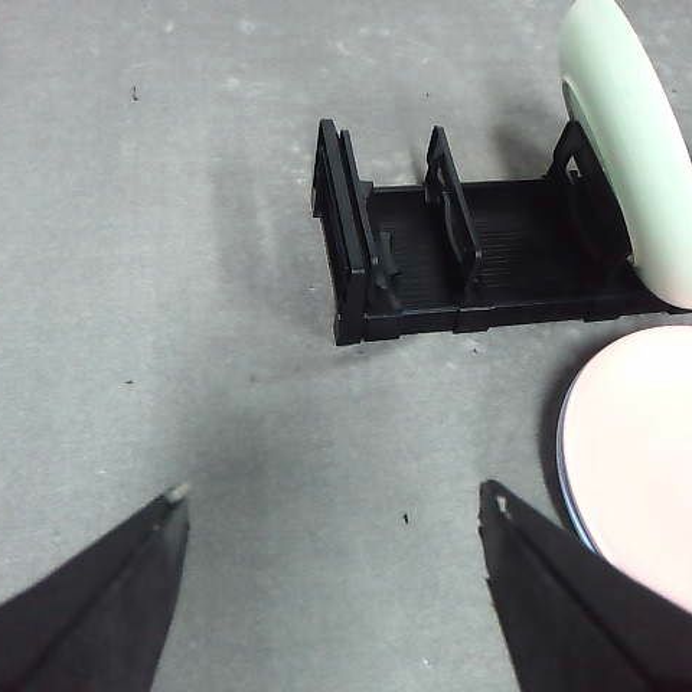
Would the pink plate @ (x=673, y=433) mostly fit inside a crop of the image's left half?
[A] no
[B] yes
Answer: [A] no
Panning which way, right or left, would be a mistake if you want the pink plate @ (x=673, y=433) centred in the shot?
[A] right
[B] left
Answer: [B] left
